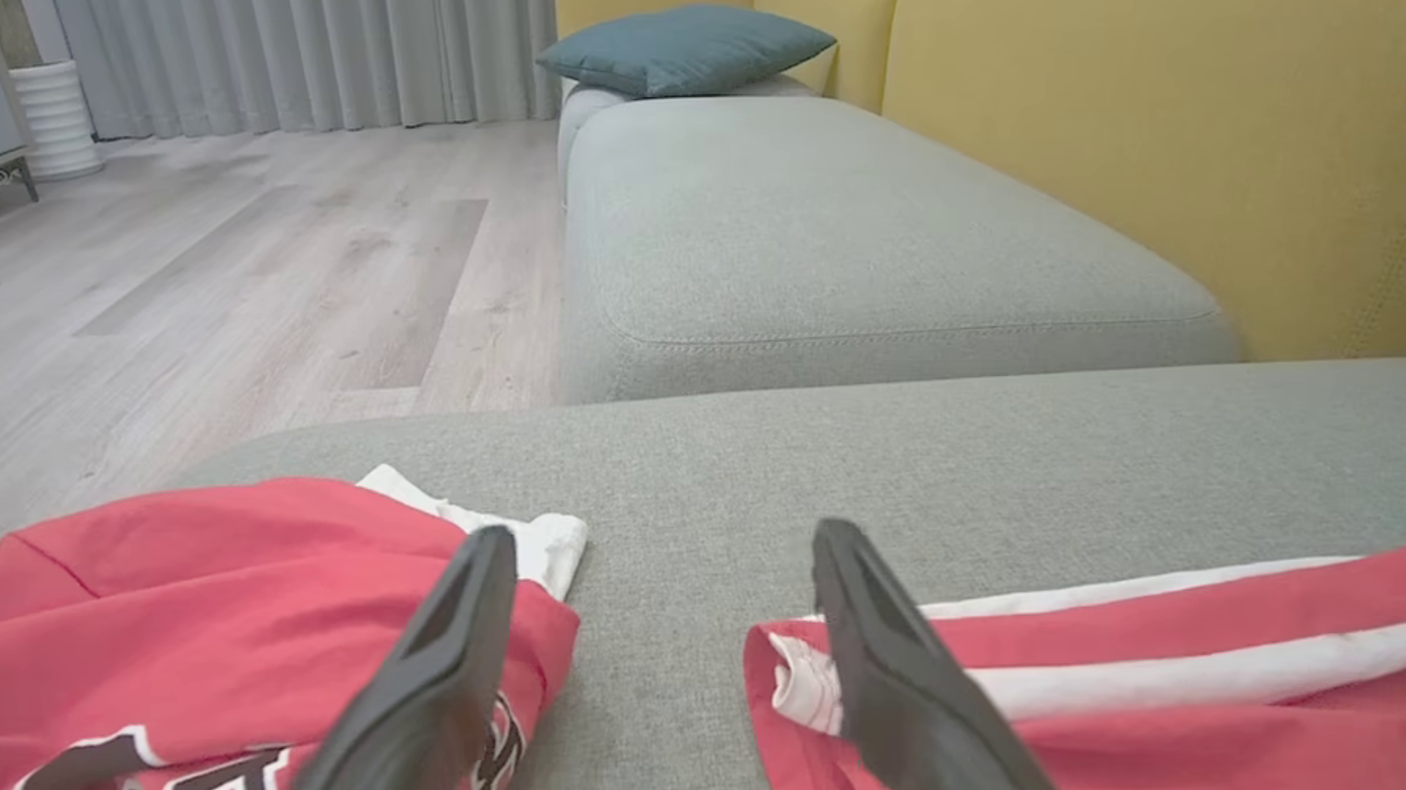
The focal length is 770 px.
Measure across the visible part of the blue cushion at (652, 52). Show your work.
Physical span ≈ 64.3 cm
Endpoints: (538, 59), (832, 42)
Span in pixels = √((832 − 538)² + (59 − 42)²) = 294 px
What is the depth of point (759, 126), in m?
1.14
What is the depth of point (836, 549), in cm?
9.6
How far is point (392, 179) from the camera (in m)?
2.52
